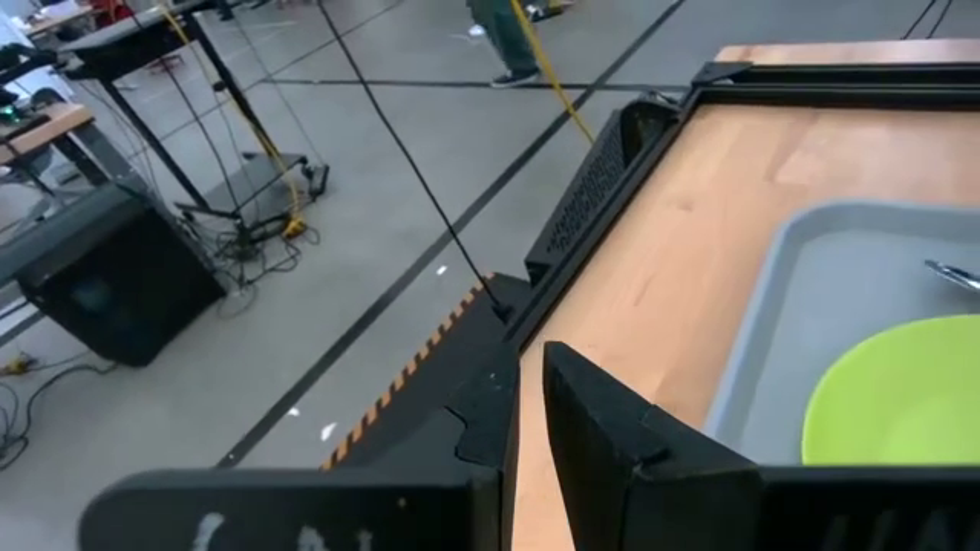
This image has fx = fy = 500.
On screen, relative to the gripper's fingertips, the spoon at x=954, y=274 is higher.
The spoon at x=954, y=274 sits 367 mm from the camera.
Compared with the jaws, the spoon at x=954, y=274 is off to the right.
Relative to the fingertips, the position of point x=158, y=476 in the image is lower.
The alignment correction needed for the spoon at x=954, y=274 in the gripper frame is 334 mm right and 66 mm down.
